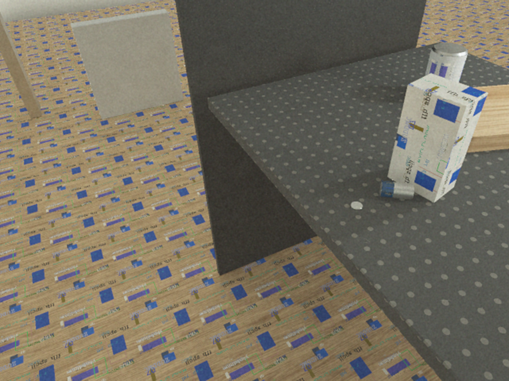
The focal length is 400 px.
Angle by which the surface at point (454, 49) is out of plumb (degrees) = 89
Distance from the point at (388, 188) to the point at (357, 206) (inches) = 2.3
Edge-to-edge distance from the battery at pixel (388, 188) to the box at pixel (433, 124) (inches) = 0.3
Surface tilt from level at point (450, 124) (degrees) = 90
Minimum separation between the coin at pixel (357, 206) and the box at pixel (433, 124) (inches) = 3.5
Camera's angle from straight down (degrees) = 50
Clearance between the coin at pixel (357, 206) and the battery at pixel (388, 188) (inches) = 1.4
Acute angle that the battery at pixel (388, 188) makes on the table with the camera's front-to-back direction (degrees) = 75
